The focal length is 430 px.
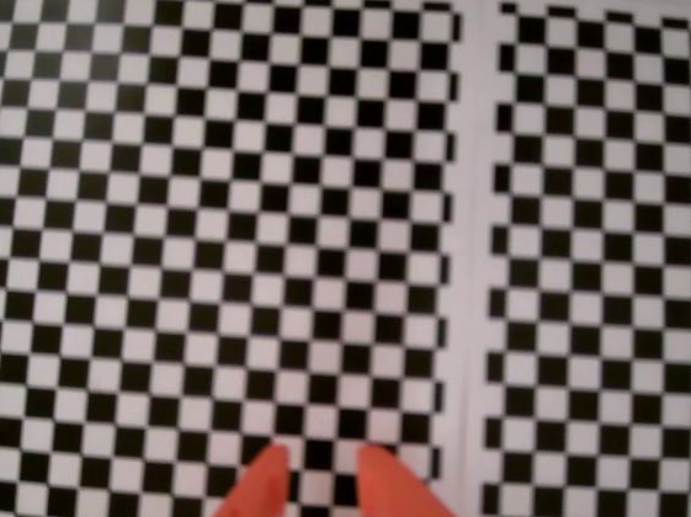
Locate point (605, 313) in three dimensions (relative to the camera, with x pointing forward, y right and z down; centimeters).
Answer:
(9.1, 5.5, 1.2)

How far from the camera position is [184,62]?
91 millimetres

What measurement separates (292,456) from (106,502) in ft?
0.13

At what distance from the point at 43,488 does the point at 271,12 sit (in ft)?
0.36

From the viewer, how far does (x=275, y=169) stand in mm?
91

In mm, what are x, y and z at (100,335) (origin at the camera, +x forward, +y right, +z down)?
(89, -51, 16)

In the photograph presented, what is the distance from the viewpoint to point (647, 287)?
0.09 m

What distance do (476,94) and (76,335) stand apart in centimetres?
9.8

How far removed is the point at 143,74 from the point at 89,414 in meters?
0.07

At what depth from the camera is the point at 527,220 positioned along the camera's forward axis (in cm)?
9.1

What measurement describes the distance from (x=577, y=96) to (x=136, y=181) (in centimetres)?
9.6

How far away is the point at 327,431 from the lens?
8.9 cm

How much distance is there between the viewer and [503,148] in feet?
0.30

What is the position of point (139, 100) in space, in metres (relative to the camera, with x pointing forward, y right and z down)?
(0.091, -0.044, -0.034)

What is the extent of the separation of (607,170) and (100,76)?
0.11 m

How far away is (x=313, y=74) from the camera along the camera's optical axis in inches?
3.60

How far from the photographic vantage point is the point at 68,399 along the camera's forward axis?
8.8 centimetres

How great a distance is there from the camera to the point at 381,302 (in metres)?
0.09
